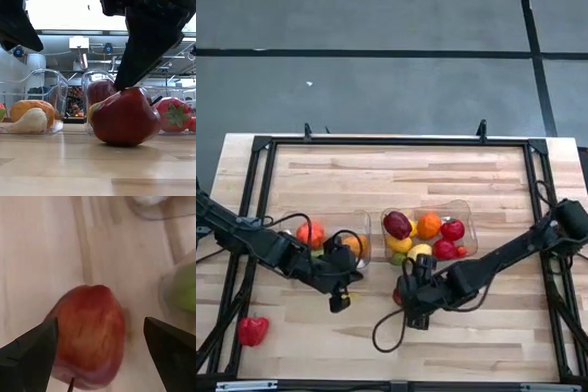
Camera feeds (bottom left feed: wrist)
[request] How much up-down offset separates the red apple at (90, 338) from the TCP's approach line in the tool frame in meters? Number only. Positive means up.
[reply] -0.009
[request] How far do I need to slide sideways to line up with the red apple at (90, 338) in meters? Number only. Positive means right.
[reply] -0.009
